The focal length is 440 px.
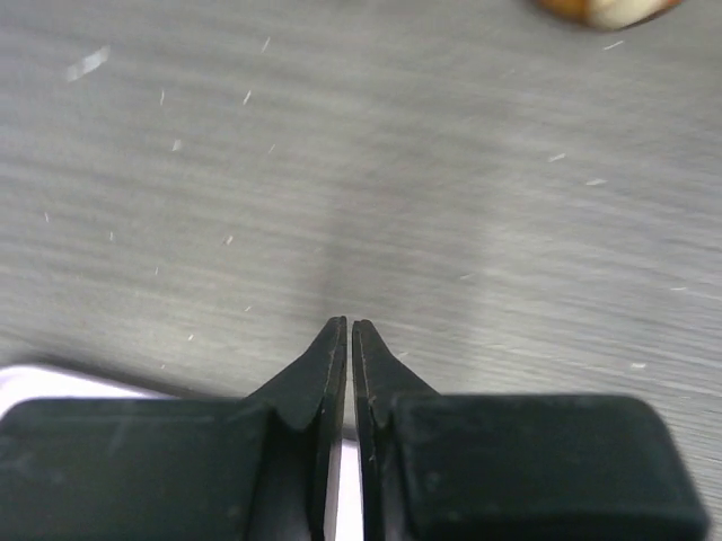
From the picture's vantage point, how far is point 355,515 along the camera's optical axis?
221mm

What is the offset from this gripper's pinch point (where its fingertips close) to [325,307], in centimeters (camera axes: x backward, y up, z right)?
(-7.0, 0.2, -1.2)

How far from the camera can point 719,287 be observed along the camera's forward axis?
20.9 centimetres

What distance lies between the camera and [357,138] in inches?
8.46

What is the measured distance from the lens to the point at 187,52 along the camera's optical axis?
0.217 m

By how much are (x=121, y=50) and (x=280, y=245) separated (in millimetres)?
126

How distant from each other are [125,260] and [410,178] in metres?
0.148

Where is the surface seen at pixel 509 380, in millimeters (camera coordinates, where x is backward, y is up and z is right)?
(-216, -51, 75)

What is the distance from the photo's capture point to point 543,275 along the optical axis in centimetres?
21.3

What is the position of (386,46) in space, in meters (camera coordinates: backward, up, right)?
(-0.212, 0.110, 0.015)

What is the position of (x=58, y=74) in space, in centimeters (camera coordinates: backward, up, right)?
(-22.1, 10.1, -15.0)

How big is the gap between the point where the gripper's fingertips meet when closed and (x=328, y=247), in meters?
0.076

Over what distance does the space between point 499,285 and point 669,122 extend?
0.363 feet

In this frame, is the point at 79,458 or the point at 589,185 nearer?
the point at 79,458

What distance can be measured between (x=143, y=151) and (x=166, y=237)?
4.4 centimetres

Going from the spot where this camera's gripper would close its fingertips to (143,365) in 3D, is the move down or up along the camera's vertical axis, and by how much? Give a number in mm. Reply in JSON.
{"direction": "down", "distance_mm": 28}

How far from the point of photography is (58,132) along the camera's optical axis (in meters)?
0.223

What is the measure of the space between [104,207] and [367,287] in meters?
0.139

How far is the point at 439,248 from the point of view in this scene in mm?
215

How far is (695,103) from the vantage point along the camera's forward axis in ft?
0.675

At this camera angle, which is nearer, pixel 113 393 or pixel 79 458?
pixel 79 458

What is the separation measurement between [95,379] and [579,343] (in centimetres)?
24.3

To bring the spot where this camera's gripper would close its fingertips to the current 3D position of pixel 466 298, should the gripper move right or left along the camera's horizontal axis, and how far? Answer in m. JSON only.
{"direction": "right", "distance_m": 0.056}

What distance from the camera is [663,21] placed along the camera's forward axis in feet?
0.673
